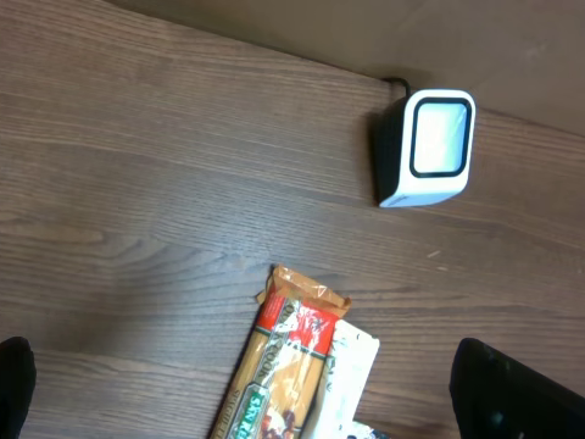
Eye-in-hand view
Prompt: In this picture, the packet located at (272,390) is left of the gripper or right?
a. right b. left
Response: a

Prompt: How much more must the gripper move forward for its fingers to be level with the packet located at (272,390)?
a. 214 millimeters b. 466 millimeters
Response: a

